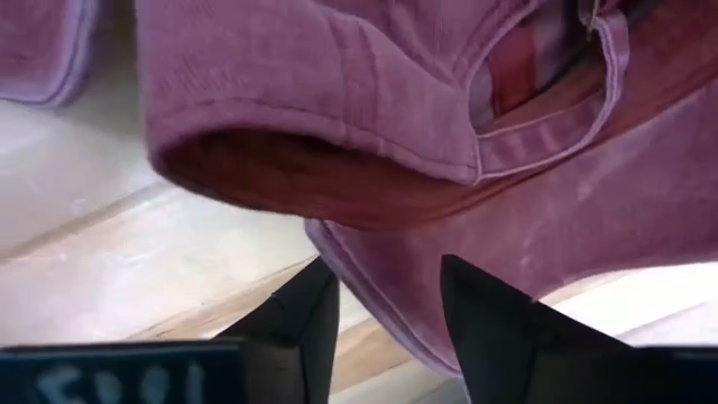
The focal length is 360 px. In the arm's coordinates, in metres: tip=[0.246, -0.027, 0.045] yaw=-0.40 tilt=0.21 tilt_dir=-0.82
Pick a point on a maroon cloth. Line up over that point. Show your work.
Maroon cloth: pixel (34, 18)
Going straight down, the gripper lands at: (395, 268)
Gap right in the image ≈ -0.093 m
Gap up in the image ≈ 0.068 m
Image right, in the arm's axes = (cos(yaw), sin(yaw)) = (cos(-0.40), sin(-0.40)) = (0.921, -0.389)
Image up, in the arm's axes = (-sin(yaw), cos(yaw)) = (0.389, 0.921)
Move = gap right * image right + gap up * image up = -0.093 * (0.921, -0.389) + 0.068 * (0.389, 0.921) = (-0.059, 0.099) m
New position = tip + move = (0.246, -0.027) + (-0.059, 0.099) = (0.187, 0.072) m
Distance to move = sqrt((-0.059)^2 + 0.099^2) = 0.115 m
Already lined up (within 0.02 m)? 0.115 >= 0.02, so no
